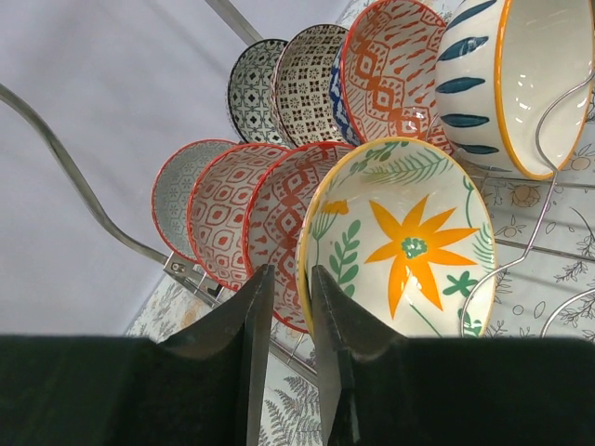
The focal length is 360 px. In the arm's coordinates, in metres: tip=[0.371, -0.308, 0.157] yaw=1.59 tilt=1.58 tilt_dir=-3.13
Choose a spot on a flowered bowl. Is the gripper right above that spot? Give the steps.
Flowered bowl: pixel (224, 188)
Where the gripper would land: (422, 369)
Offset right in the picture ≈ -0.065 m
Offset up in the picture ≈ 0.100 m
Picture right, in the arm's axes = (cos(yaw), sin(yaw)) = (cos(1.59), sin(1.59)) = (-0.019, 1.000)
Picture up, in the arm's axes = (-sin(yaw), cos(yaw)) = (-1.000, -0.019)
Move = offset right × picture right + offset up × picture up = -0.065 × (-0.019, 1.000) + 0.100 × (-1.000, -0.019) = (-0.099, -0.067) m
Goal = tip + move = (0.371, -0.308) + (-0.099, -0.067) = (0.272, -0.375) m
Length of the move = √((-0.099)² + (-0.067)²) = 0.120 m
Lined up (within 0.02 m)? 0.120 ≥ 0.02, so no
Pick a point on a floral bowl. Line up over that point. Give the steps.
Floral bowl: pixel (248, 85)
Where the gripper would land: (422, 369)
Offset right in the picture ≈ -0.060 m
Offset up in the picture ≈ 0.236 m
Picture right, in the arm's axes = (cos(yaw), sin(yaw)) = (cos(1.59), sin(1.59)) = (-0.019, 1.000)
Picture up, in the arm's axes = (-sin(yaw), cos(yaw)) = (-1.000, -0.019)
Move = offset right × picture right + offset up × picture up = -0.060 × (-0.019, 1.000) + 0.236 × (-1.000, -0.019) = (-0.235, -0.064) m
Goal = tip + move = (0.371, -0.308) + (-0.235, -0.064) = (0.136, -0.372) m
Length of the move = √((-0.235)² + (-0.064)²) = 0.244 m
Lined up before moving (within 0.02 m)? 0.244 ≥ 0.02, so no
